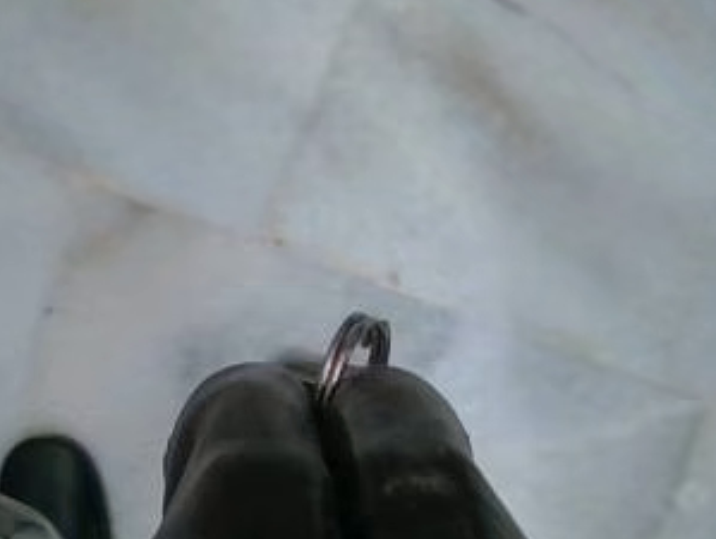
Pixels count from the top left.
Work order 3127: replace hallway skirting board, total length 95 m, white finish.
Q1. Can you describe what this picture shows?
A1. Two dark gripper fingers are closed around a shiny metal loop above a pale, marble-like floor, with a dark rounded object at the lower left.

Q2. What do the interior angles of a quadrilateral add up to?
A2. 360 degrees

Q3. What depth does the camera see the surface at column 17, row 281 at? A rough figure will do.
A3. 599 mm

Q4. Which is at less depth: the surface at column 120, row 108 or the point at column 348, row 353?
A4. the point at column 348, row 353

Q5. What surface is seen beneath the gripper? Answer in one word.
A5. Floor

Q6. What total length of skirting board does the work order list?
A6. 95 m

